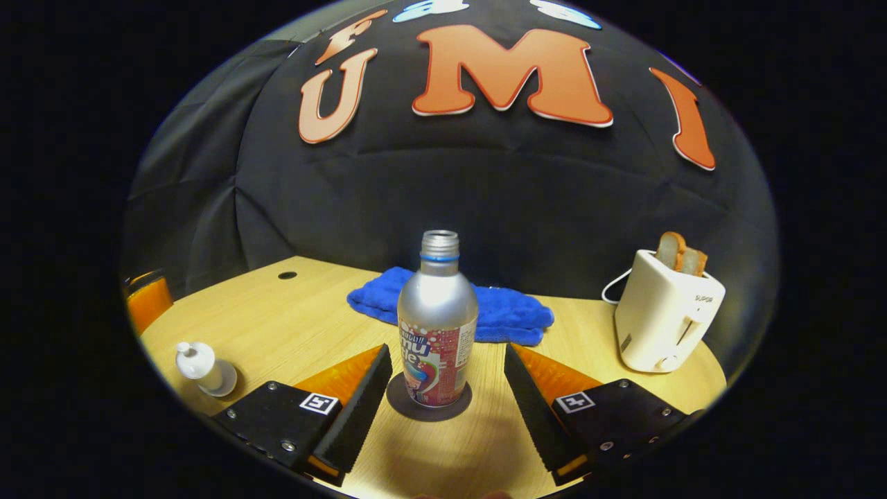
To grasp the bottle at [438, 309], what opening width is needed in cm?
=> 5.1
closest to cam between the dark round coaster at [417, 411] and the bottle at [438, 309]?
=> bottle
